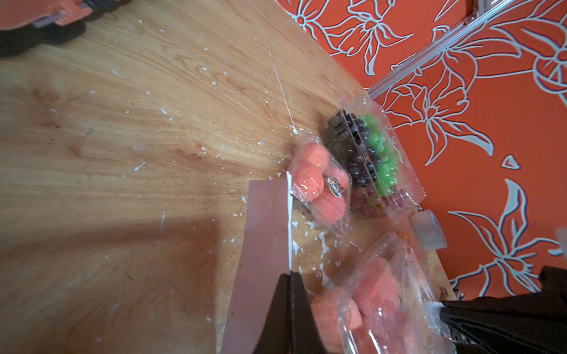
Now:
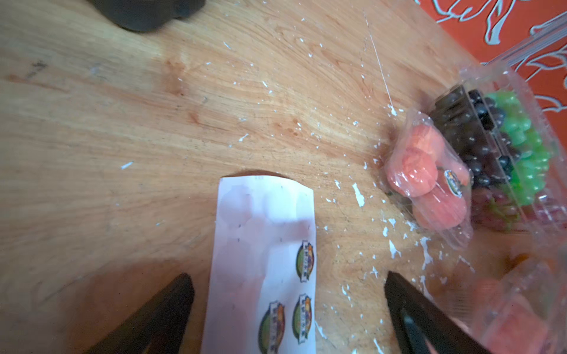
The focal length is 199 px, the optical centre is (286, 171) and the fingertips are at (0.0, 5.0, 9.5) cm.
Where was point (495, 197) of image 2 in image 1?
[369, 192]
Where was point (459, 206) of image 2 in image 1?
[339, 204]
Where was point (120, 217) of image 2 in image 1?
out of view
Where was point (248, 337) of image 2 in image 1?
out of view
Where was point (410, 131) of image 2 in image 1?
[302, 148]
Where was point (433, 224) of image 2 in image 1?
[323, 220]
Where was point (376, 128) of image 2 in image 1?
[279, 146]
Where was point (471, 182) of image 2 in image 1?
[350, 184]
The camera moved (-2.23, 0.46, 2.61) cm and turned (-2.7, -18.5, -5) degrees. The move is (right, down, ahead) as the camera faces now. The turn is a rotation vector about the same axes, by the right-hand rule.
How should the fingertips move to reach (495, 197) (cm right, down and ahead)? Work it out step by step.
Same point in image 1: (369, 192)
Lens distortion: small
With the camera's turn undone = (369, 192) rotated by (2.7, 18.5, 5) degrees = (456, 198)
Parallax in x = 456 - 495 = -39 px
Pixels from centre = 456 - 286 = 170 px
Depth = (focal length * move right - pixels from centre * move ahead) / parallax = (199 * (-2.23) - 170 * 2.61) / (-39) = (-443.77 - 443.7) / (-39) = -887.47 / (-39) = 22.8 cm
Right of the camera ≈ 24.1 cm
Down from the camera ≈ 2.8 cm
From the fingertips = (right, down, depth) - fingertips = (24.1, 2.8, 22.8) - (0.0, 5.0, 9.5) = (24.1, -2.2, 13.3) cm
Between the fingers? no
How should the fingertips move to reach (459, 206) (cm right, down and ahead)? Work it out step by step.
Same point in image 1: (339, 204)
Lens distortion: small
With the camera's turn undone = (339, 204) rotated by (2.7, 18.5, 5) degrees = (413, 207)
Parallax in x = 413 - 459 = -46 px
Pixels from centre = 413 - 286 = 127 px
Depth = (focal length * move right - pixels from centre * move ahead) / parallax = (199 * (-2.23) - 127 * 2.61) / (-46) = (-443.77 - 331.47) / (-46) = -775.24 / (-46) = 16.9 cm
Right of the camera ≈ 14.7 cm
Down from the camera ≈ 2.8 cm
From the fingertips = (right, down, depth) - fingertips = (14.7, 2.8, 16.9) - (0.0, 5.0, 9.5) = (14.7, -2.2, 7.4) cm
Between the fingers? no
